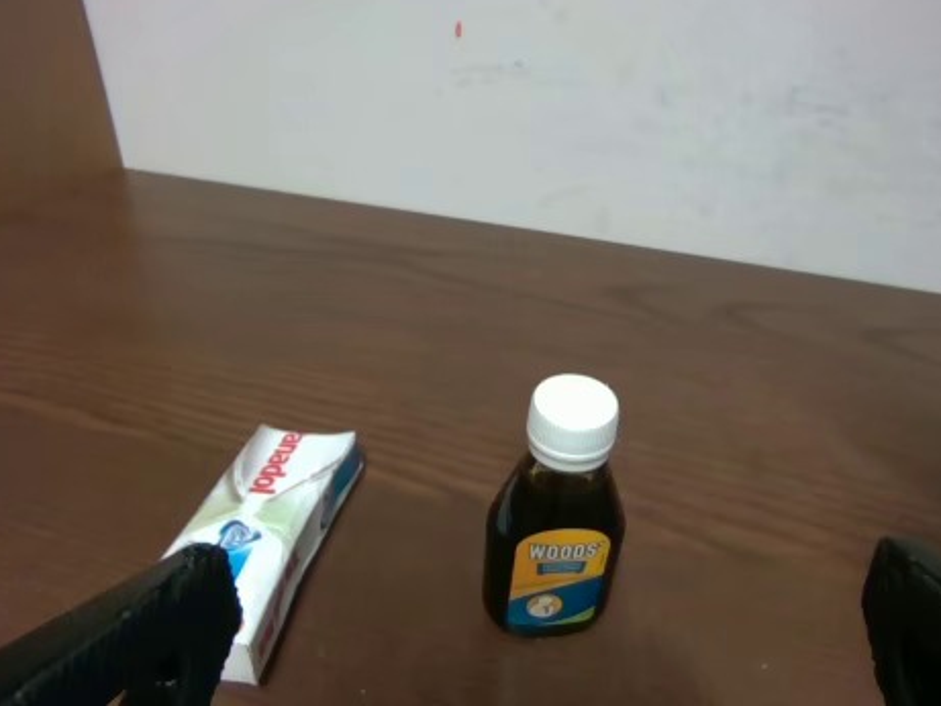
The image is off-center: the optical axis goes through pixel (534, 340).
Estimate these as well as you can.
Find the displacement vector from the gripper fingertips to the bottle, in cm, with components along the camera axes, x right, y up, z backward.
(0.7, -3.0, -13.6)
